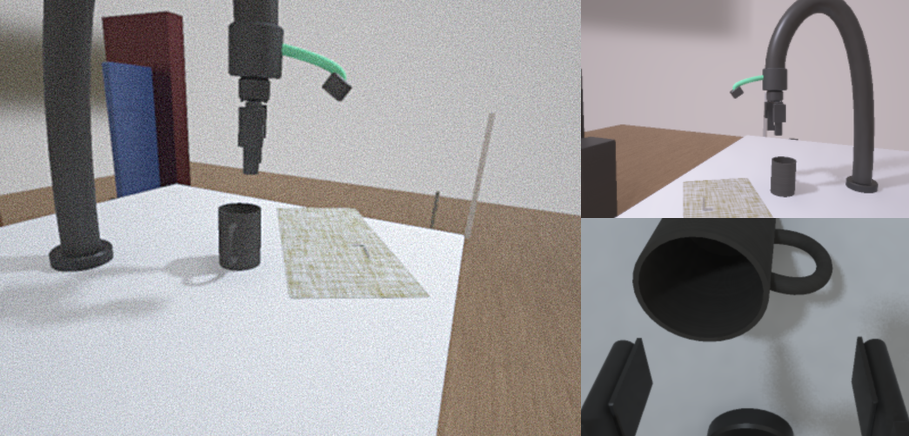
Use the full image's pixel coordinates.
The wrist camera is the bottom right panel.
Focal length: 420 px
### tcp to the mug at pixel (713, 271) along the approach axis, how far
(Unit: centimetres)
14.0 centimetres.

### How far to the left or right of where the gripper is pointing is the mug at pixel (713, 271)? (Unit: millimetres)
37 millimetres to the left.

